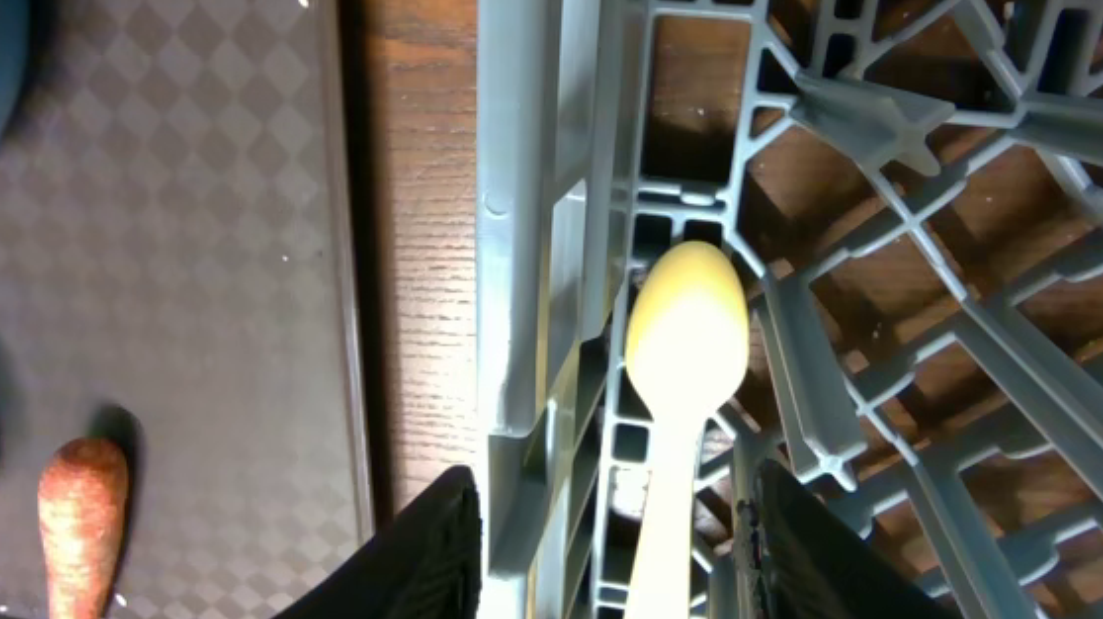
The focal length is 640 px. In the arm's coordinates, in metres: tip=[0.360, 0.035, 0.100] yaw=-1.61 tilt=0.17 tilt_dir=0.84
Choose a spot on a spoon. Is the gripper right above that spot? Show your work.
Spoon: at (688, 321)
Going straight down, the gripper lands at: (643, 317)
Error right in the image ≈ 0.012 m
Error up in the image ≈ -0.001 m
Image right, in the arm's axes = (cos(yaw), sin(yaw)) = (cos(-1.61), sin(-1.61)) = (-0.039, -0.999)
Image up, in the arm's axes = (-sin(yaw), cos(yaw)) = (0.999, -0.039)
Move = error right × image right + error up × image up = 0.012 × (-0.039, -0.999) + (-0.001) × (0.999, -0.039) = (-0.001, -0.012) m
Target = tip + move = (0.360, 0.035) + (-0.001, -0.012) = (0.359, 0.023) m
Distance to move = √((-0.001)² + (-0.012)²) = 0.012 m
Lined up (within 0.02 m)? 0.012 < 0.02, so yes
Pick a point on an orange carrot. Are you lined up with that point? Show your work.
Orange carrot: at (82, 495)
Going straight down, the gripper lands at: (643, 317)
Error right in the image ≈ -0.207 m
Error up in the image ≈ -0.087 m
Image right, in the arm's axes = (cos(yaw), sin(yaw)) = (cos(-1.61), sin(-1.61)) = (-0.039, -0.999)
Image up, in the arm's axes = (-sin(yaw), cos(yaw)) = (0.999, -0.039)
Move = error right × image right + error up × image up = -0.207 × (-0.039, -0.999) + (-0.087) × (0.999, -0.039) = (-0.079, 0.210) m
Target = tip + move = (0.360, 0.035) + (-0.079, 0.210) = (0.281, 0.245) m
Distance to move = √((-0.079)² + 0.210²) = 0.224 m
Lined up (within 0.02 m)? 0.224 ≥ 0.02, so no
